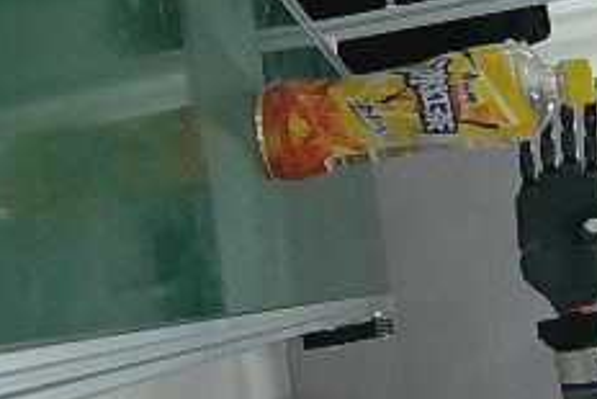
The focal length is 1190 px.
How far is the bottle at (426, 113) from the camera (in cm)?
87.4
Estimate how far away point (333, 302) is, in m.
1.005
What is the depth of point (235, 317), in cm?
64.4
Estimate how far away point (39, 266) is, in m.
0.366
